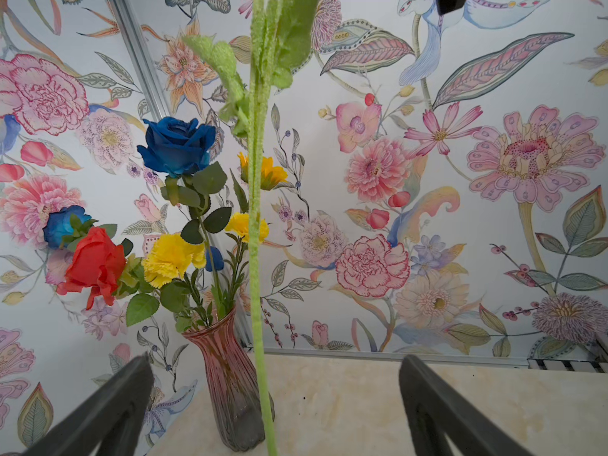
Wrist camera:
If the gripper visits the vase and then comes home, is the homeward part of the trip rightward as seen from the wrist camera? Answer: yes
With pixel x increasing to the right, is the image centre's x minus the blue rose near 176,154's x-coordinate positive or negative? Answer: positive
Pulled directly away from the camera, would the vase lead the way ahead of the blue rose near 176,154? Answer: yes
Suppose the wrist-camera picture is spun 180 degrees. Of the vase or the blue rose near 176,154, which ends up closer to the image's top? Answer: the vase
